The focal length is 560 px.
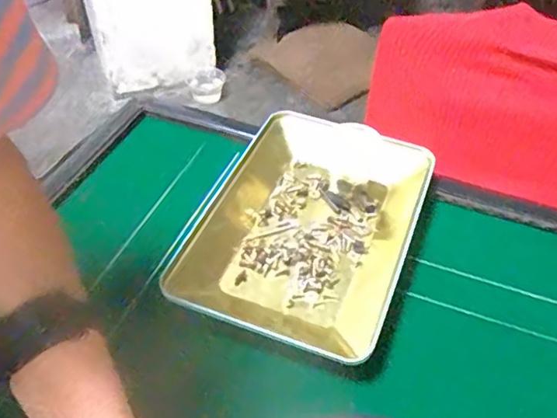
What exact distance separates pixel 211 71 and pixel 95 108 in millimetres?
412

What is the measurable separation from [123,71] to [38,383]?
1.642m

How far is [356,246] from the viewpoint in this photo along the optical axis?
60.9 centimetres

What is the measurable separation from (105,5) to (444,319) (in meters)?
1.561

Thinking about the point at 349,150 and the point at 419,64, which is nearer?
the point at 349,150

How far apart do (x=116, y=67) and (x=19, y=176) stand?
1537mm

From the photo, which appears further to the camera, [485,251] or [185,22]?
[185,22]

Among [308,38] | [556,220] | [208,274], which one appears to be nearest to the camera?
[208,274]

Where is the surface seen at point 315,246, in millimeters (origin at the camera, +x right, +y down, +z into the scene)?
(39, 41, 605)

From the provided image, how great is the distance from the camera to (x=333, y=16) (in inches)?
81.69

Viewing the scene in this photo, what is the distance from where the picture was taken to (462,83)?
2.690 feet

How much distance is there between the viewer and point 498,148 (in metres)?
0.834

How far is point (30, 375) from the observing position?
0.373 metres

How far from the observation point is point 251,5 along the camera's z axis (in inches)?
83.66

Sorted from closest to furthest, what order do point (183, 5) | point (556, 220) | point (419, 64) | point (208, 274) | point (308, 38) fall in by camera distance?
point (208, 274), point (556, 220), point (419, 64), point (183, 5), point (308, 38)

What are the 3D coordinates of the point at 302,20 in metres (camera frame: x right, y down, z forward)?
(0.091, -0.707, 2.112)

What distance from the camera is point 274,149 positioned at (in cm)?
69.0

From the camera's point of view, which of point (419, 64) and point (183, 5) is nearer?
point (419, 64)

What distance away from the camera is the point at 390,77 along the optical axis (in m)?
0.828

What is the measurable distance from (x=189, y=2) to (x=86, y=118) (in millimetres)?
511

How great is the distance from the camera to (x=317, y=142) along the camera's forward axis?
68.9 centimetres

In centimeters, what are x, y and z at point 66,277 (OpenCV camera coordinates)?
(-15.3, 5.0, 41.5)

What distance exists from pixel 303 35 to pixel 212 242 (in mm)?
1683
